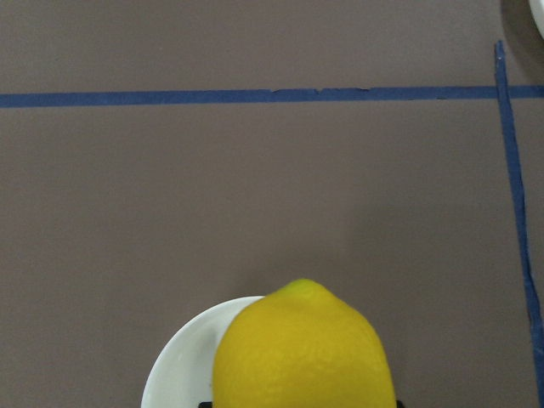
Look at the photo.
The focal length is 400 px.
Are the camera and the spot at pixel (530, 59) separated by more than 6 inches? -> Yep
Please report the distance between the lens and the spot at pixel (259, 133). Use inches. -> About 10.7 inches
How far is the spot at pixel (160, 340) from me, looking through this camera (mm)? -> About 251 millimeters
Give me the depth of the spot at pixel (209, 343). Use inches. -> About 9.0 inches
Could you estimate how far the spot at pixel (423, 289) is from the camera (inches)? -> About 10.3 inches
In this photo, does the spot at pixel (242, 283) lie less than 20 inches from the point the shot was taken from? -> Yep
